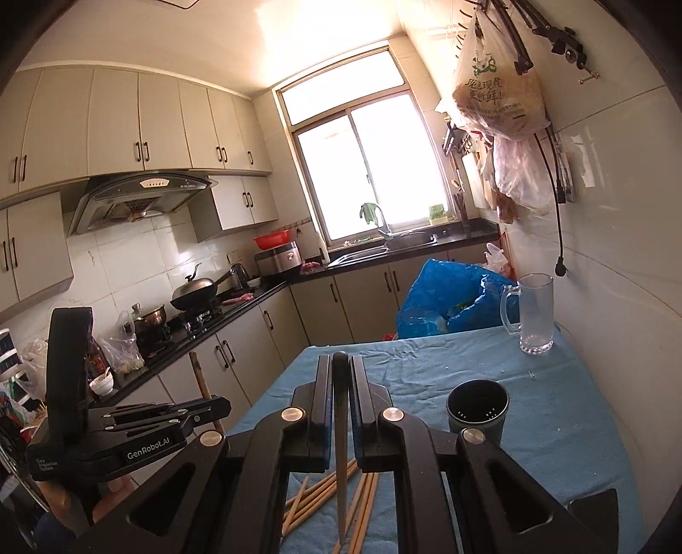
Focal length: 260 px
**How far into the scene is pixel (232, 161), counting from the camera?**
168.4 cm.

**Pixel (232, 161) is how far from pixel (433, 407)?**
200.3 cm.

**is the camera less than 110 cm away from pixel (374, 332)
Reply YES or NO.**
NO.

